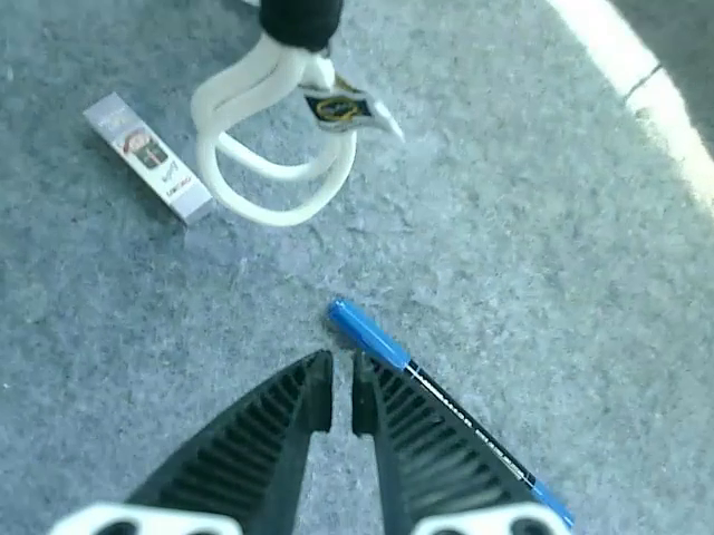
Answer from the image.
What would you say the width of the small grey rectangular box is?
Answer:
Close to 1.6 cm.
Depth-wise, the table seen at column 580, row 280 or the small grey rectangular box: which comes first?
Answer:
It's the small grey rectangular box.
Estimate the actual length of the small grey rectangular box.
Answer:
6.1 cm or so.
